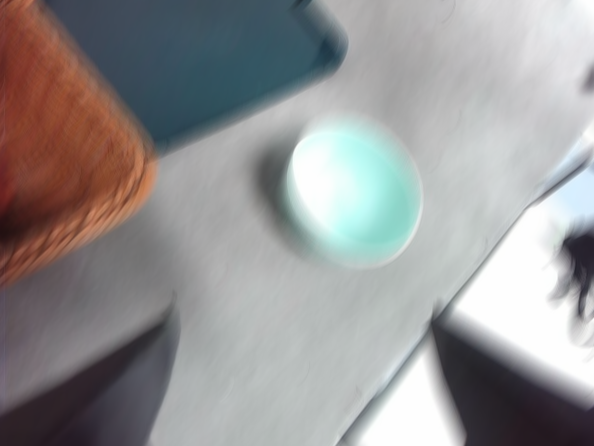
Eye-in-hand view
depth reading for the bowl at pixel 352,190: 40.4 centimetres
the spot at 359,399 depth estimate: 33.2 centimetres
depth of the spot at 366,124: 44.6 centimetres
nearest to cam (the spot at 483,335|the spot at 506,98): the spot at 483,335
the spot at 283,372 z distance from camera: 31.5 centimetres
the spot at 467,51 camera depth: 57.6 centimetres
